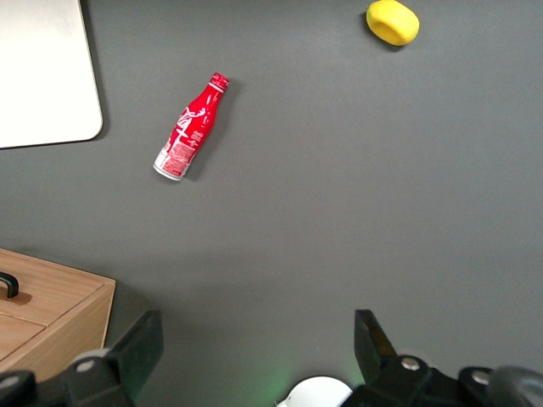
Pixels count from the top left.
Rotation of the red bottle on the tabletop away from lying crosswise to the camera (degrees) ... 56°
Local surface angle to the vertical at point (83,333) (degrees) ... 1°
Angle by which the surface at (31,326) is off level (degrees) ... 86°
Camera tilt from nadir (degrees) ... 10°
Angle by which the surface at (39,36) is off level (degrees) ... 1°
